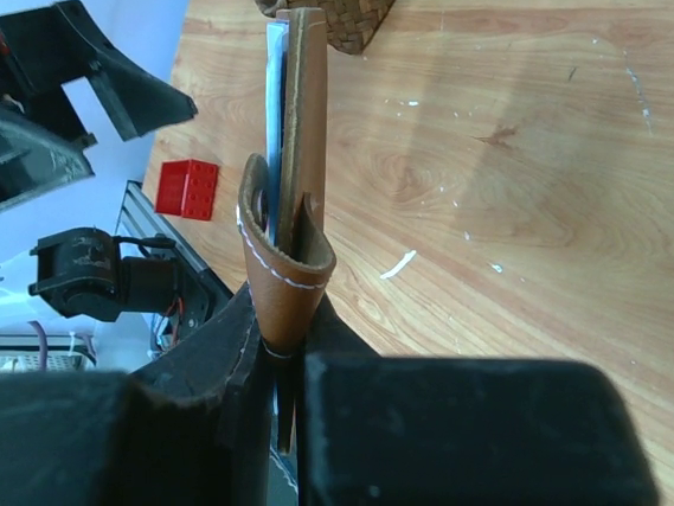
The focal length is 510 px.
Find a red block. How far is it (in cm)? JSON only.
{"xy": [188, 177], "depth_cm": 55.1}
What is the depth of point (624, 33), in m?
0.23
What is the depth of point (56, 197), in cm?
79.2
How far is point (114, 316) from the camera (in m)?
0.53
